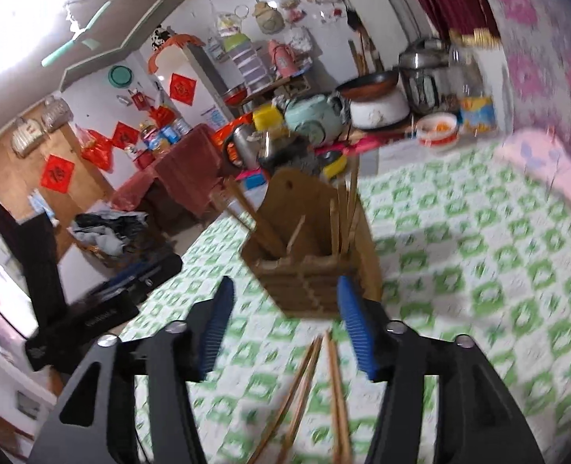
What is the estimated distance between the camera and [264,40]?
71.49 inches

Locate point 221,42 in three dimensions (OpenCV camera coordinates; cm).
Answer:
(-68.1, -195.9, 189.4)

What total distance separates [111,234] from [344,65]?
2576 millimetres

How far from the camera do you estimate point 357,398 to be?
21.0cm

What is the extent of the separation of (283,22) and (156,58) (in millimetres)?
1410

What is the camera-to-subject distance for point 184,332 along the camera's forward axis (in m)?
0.08

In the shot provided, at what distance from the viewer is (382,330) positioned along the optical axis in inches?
3.31

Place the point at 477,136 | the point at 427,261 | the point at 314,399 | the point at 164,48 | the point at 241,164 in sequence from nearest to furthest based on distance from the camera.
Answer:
the point at 314,399 < the point at 427,261 < the point at 477,136 < the point at 241,164 < the point at 164,48

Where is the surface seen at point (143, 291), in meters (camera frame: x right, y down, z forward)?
(-0.099, 0.043, 0.146)

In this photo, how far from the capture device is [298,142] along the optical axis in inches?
10.81

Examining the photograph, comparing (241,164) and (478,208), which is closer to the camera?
(478,208)

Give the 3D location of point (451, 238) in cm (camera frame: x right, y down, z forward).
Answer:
(25.1, 1.4, 30.5)

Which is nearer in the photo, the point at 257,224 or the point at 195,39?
the point at 257,224

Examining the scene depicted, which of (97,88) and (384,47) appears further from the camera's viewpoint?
(97,88)

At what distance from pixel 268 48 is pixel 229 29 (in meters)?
0.51

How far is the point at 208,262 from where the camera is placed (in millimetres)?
608

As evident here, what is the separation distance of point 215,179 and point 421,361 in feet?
7.42

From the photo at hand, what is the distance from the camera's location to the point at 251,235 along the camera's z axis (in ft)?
1.01

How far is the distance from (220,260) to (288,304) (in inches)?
12.42

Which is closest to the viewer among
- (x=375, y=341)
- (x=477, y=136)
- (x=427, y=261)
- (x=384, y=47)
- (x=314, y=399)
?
(x=375, y=341)

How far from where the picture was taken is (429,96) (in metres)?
0.59

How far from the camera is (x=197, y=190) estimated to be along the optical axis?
1.95 metres

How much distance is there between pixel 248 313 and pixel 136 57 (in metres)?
3.51
